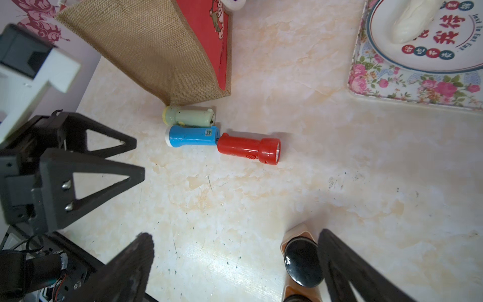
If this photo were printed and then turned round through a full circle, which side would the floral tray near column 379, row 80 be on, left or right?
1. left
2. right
2
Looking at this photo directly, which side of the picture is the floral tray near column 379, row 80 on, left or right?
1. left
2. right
2
